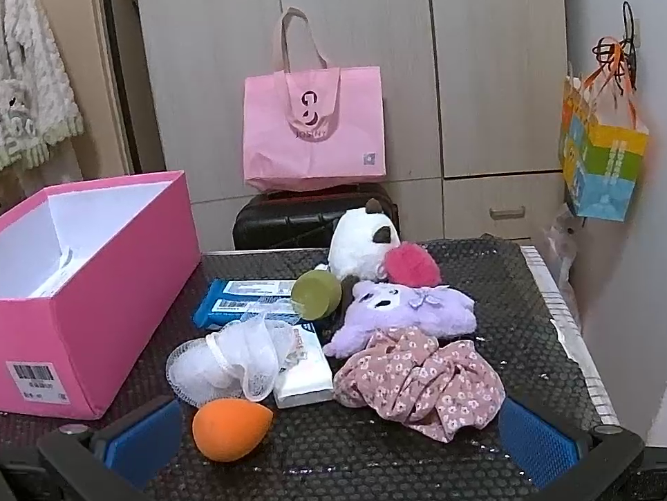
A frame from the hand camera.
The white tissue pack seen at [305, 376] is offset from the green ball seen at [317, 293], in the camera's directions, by 0.6 cm to the left, 5.7 cm down and 6.0 cm back.
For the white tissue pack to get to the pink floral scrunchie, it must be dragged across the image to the right.
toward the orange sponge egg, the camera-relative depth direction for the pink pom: closer
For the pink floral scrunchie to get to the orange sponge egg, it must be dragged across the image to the left.
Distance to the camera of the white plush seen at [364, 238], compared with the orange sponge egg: farther.
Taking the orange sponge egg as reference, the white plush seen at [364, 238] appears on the right side in the photo.
